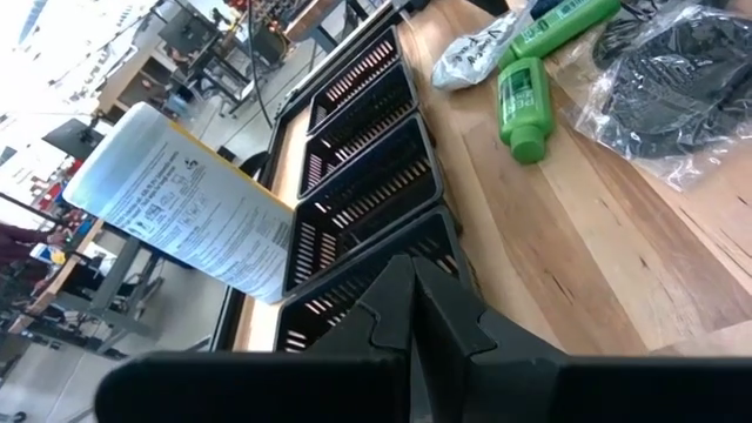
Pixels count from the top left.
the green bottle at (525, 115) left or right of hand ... right
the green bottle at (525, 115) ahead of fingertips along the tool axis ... 0.184 m
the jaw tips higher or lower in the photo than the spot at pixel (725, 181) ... lower
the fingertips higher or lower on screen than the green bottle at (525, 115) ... lower
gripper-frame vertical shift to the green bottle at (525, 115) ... 0.029 m up
